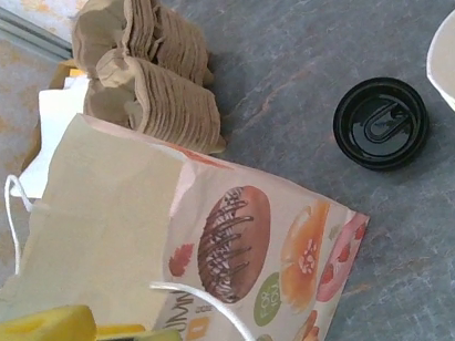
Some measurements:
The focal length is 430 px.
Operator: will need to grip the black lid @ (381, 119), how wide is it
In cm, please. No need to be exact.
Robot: 9 cm
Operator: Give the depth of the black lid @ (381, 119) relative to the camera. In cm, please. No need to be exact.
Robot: 43 cm
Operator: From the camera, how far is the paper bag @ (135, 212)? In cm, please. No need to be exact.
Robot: 25 cm
